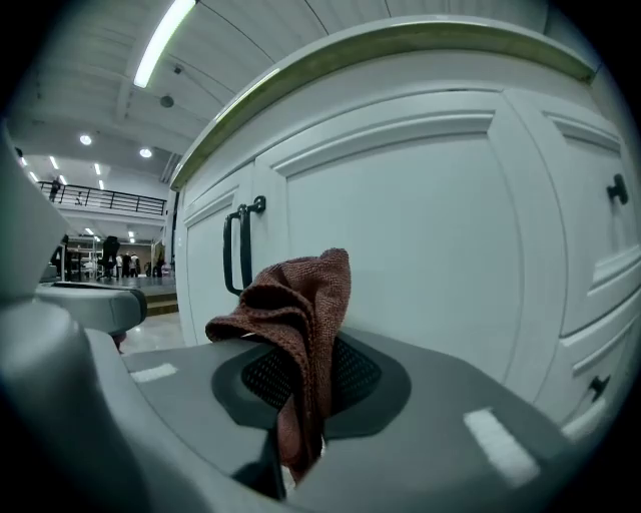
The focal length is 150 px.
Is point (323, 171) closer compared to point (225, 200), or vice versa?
point (323, 171)

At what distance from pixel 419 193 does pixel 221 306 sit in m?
0.274

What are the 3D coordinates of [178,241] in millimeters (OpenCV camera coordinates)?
(-349, -25, 297)

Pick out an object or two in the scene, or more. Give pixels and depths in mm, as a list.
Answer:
- cloth [295,300]: 81 mm

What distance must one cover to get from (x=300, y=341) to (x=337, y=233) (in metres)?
0.081

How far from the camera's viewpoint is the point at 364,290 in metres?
0.109

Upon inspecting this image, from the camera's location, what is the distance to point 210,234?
0.223 metres

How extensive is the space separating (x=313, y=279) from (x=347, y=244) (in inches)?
1.69

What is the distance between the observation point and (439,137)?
83 mm

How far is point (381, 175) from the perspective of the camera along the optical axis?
0.105 meters

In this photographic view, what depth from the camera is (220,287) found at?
7.97 inches

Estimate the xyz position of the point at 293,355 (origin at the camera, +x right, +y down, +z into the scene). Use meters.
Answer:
(-0.013, 0.054, 0.070)

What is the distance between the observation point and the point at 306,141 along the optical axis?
13.2cm

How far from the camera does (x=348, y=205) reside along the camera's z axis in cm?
11.7

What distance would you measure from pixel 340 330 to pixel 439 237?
0.294 feet

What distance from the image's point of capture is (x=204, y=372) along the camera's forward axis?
0.124 feet

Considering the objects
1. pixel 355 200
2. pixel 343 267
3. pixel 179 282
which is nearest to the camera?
pixel 343 267

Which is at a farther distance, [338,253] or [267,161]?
[267,161]
